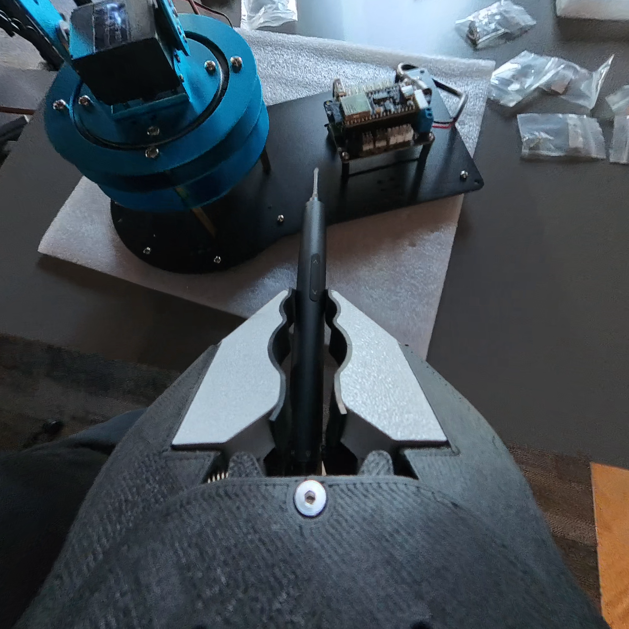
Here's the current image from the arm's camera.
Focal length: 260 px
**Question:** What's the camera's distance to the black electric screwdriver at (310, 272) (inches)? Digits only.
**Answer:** 5.8

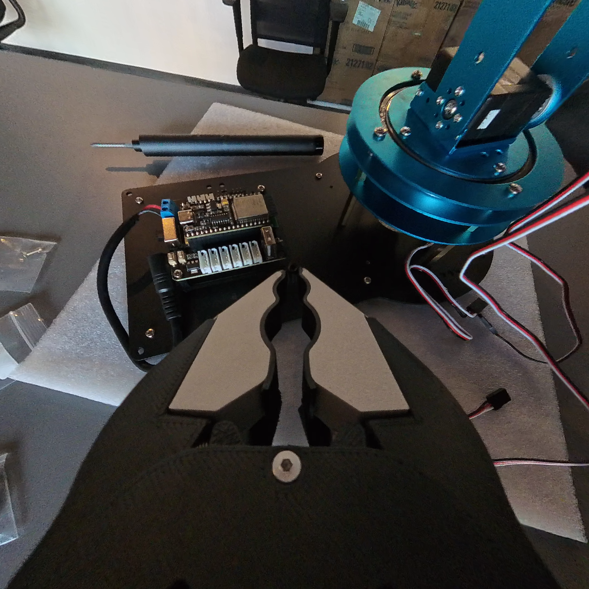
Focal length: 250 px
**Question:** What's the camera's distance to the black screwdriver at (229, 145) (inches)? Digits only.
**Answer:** 8.2

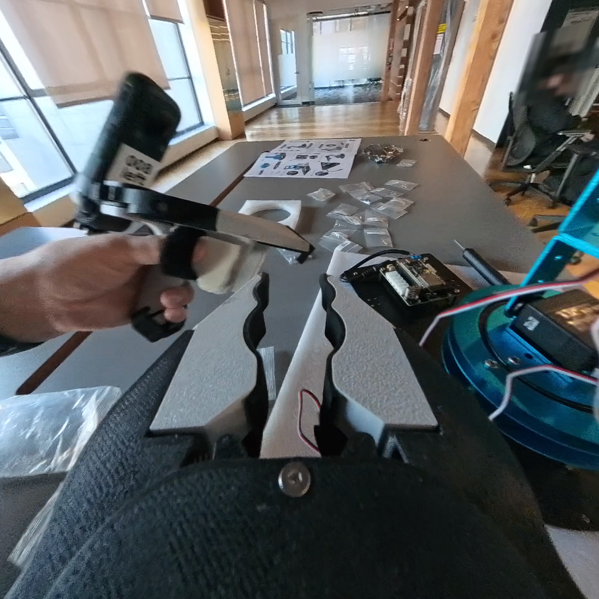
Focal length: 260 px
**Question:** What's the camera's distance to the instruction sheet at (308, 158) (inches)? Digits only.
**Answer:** 30.1

